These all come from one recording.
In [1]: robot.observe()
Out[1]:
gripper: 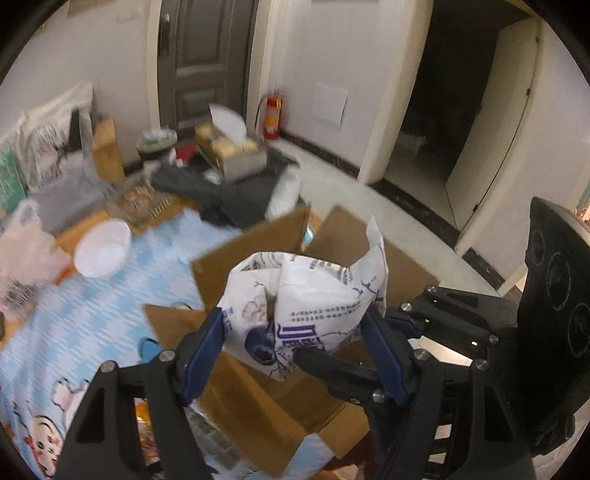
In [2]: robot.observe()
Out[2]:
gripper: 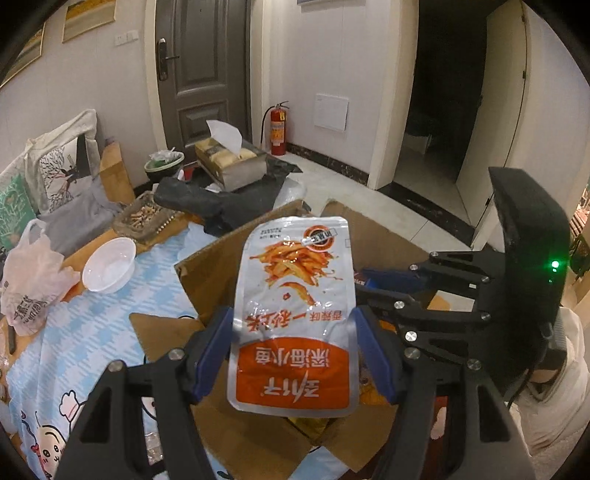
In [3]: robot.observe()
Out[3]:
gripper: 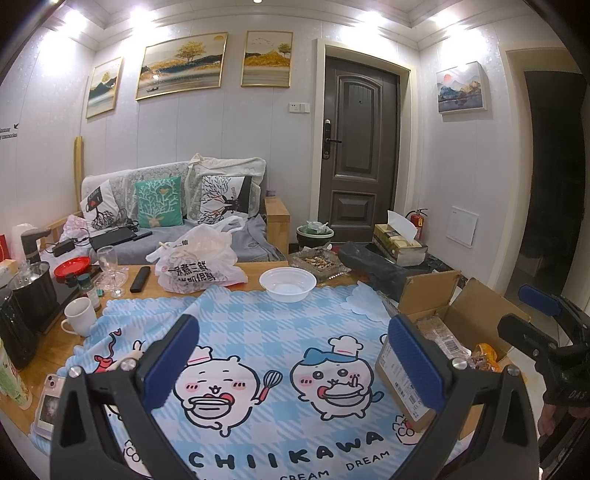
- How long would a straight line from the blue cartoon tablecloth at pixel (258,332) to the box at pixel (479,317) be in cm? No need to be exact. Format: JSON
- {"result_cm": 41}
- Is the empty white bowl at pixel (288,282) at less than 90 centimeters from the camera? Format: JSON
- {"result": true}
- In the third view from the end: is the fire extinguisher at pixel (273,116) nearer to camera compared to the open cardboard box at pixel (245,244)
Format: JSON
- {"result": false}
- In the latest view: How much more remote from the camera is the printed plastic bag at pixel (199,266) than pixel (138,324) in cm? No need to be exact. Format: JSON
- {"result_cm": 12}
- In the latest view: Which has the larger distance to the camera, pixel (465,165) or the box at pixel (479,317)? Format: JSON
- {"result": "pixel (465,165)"}
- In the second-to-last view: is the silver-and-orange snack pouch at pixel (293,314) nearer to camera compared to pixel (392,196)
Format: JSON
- {"result": true}
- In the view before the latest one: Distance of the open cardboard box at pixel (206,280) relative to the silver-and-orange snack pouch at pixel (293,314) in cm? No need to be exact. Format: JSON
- {"result_cm": 9}
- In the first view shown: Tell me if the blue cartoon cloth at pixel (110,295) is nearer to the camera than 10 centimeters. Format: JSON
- {"result": false}
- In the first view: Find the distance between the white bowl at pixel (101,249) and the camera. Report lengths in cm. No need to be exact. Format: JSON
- {"result_cm": 34}
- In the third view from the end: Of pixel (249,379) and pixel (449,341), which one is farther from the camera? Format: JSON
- {"result": "pixel (249,379)"}
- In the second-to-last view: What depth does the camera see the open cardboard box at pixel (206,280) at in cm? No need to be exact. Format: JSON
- {"result_cm": 17}
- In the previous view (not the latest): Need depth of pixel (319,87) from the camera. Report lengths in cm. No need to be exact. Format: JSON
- {"result_cm": 141}
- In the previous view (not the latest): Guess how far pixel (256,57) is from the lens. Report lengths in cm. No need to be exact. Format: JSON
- {"result_cm": 145}
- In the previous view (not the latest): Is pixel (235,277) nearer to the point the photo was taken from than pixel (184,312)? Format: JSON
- {"result": true}
